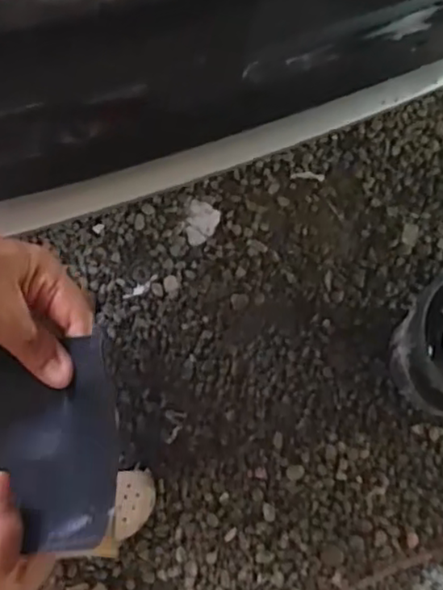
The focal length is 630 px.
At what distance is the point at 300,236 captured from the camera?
4.609 feet

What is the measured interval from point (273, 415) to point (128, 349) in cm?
31.7

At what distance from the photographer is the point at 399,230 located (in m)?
1.431

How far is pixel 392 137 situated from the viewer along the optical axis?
147.5 cm

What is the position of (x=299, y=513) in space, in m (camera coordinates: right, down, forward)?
(0.143, 0.404, 1.255)

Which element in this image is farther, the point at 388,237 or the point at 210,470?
the point at 388,237

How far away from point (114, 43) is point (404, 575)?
109.7cm

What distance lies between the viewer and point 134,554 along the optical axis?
1.202 metres

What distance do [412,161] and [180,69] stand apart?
1.039 m

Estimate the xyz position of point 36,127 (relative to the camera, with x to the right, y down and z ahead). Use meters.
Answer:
(-0.171, -0.155, 0.555)

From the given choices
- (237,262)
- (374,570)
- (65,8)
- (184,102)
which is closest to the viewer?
(65,8)

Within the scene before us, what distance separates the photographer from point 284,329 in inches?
52.90

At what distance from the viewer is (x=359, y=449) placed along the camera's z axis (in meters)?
1.291

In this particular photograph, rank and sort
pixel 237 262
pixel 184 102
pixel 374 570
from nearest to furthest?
pixel 184 102 < pixel 374 570 < pixel 237 262

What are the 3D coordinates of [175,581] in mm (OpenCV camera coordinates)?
(-87, 511, 1205)

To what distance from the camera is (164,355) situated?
4.270 ft

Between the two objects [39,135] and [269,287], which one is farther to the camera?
[269,287]

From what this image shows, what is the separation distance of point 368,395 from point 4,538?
1.066 metres

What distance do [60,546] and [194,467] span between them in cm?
95.2

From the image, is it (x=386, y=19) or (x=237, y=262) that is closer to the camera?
(x=386, y=19)

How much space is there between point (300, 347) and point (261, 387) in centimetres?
11.8

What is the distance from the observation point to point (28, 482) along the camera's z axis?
0.352 m

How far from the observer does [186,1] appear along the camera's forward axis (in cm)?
55.5
